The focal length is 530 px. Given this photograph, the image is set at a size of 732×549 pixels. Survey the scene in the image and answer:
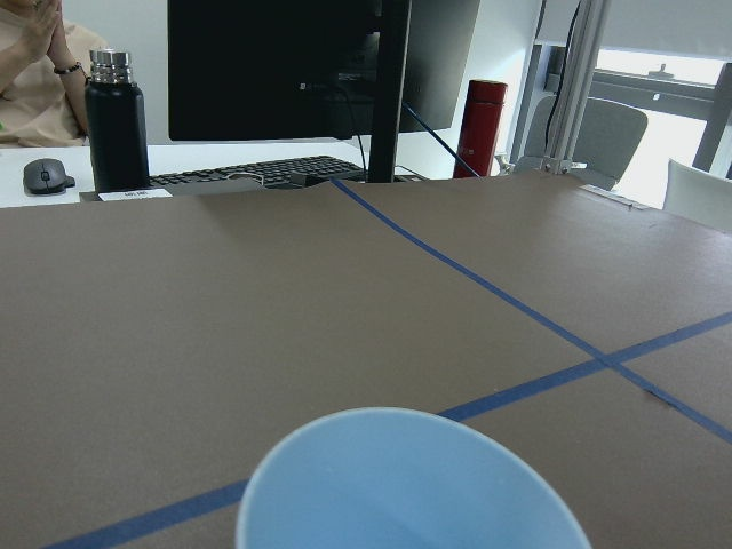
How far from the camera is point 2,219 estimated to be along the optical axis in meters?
0.461

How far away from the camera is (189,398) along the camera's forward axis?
10.74 inches

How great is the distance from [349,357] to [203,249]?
0.190 meters

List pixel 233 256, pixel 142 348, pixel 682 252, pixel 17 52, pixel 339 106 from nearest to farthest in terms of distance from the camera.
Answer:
1. pixel 142 348
2. pixel 233 256
3. pixel 682 252
4. pixel 339 106
5. pixel 17 52

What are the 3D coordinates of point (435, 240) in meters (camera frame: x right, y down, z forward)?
(0.067, -0.031, 0.515)

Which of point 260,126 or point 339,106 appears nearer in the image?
point 260,126

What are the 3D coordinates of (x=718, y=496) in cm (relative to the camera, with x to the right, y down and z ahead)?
(16.5, 10.5, 24.6)

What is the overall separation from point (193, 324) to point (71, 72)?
1291mm

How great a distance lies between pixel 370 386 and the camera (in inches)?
11.71

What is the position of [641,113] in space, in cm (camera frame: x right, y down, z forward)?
(98.0, -56.6, 187.8)

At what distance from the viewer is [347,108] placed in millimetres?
785

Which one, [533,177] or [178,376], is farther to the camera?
[533,177]

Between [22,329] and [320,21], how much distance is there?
553 mm

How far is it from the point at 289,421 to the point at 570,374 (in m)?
0.177

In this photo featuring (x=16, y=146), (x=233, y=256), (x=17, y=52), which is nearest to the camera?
(x=233, y=256)

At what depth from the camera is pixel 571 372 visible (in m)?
0.329

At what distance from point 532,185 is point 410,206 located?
9.31 inches

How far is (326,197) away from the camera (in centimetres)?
60.6

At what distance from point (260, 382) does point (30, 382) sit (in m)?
0.117

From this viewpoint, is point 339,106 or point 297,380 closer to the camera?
point 297,380

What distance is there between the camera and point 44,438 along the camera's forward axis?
23.9 cm

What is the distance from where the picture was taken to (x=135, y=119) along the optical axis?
0.687 metres

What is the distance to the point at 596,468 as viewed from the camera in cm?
25.6
